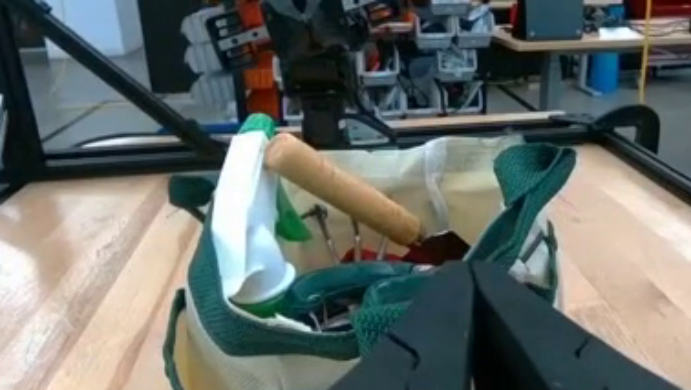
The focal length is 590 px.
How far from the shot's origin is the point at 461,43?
7.636 feet

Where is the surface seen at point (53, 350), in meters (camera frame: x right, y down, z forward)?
(-0.198, 0.106, 0.428)

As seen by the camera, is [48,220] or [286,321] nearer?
[286,321]

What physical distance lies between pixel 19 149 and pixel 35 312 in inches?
13.62

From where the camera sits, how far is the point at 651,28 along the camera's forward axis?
7.863 feet

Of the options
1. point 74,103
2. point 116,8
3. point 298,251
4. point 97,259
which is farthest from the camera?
point 116,8

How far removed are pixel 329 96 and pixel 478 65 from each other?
181.7cm

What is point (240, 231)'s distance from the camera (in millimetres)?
206

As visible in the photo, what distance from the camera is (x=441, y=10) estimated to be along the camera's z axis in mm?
2289

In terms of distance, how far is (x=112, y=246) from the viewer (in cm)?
58.0

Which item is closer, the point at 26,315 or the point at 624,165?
the point at 26,315

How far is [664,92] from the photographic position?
4577 mm

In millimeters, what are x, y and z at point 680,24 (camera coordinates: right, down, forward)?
(1473, -746, 2428)

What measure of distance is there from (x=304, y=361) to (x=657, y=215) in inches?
19.41

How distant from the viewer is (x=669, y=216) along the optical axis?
54.4 centimetres

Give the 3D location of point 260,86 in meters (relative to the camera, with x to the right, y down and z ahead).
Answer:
(-0.396, -0.518, 2.872)

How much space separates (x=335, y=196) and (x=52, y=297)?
1.102ft

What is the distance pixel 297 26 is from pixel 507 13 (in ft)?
8.00

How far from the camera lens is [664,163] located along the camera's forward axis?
2.059ft

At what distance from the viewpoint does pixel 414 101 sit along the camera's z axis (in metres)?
2.52

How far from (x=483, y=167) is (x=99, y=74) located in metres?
0.58

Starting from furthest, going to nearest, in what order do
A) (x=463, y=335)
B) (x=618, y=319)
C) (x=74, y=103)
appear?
(x=74, y=103), (x=618, y=319), (x=463, y=335)

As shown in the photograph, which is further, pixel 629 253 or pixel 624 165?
pixel 624 165
